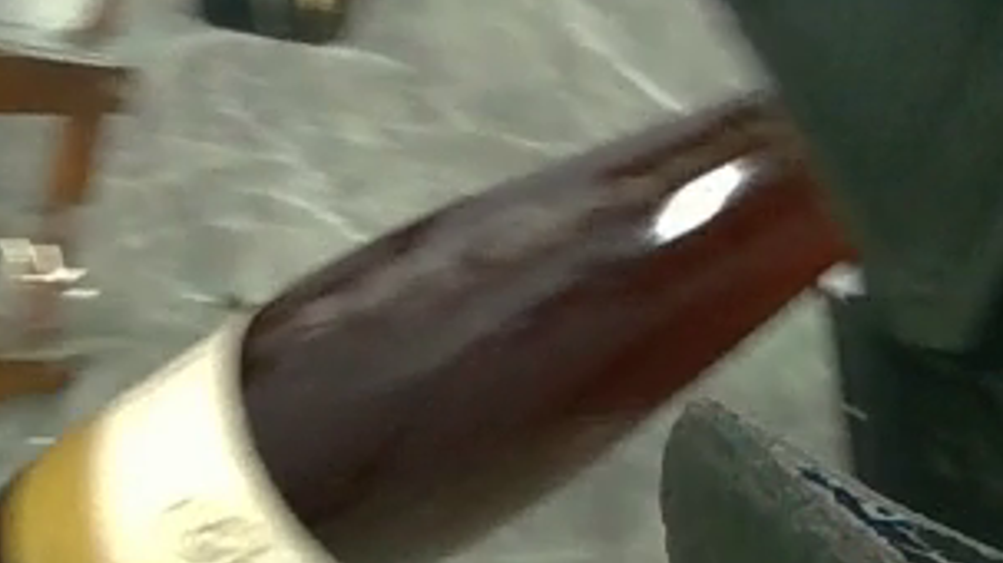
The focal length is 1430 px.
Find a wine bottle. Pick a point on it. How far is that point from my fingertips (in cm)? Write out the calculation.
Where the fingertips would meet: pixel (238, 425), depth ≈ 14.9 cm
Wine bottle: pixel (441, 372), depth ≈ 29.8 cm
Forward = object depth - fingertip depth = 29.8 - 14.9 = 14.9 cm
Right of the fingertips ≈ 3.6 cm
Down from the fingertips ≈ 0.7 cm
Straight-line distance = √(forward² + right² + down²) = √(14.9² + 3.6² + 0.7²) = 15.3 cm
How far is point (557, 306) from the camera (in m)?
0.292
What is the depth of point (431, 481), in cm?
30.5
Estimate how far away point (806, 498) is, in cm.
11.1
